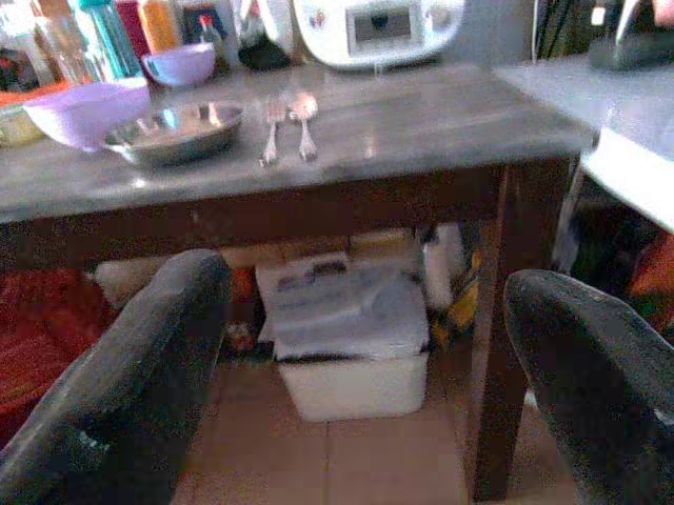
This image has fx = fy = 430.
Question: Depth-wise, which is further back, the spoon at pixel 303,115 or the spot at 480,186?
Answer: the spoon at pixel 303,115

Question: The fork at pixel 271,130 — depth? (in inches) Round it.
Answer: 19 in

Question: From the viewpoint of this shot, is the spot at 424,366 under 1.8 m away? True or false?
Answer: true

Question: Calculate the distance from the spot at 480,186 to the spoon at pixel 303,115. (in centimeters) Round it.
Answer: 23 cm

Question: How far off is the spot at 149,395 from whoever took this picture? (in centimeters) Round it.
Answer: 6 cm

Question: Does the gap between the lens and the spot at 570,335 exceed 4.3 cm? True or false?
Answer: true

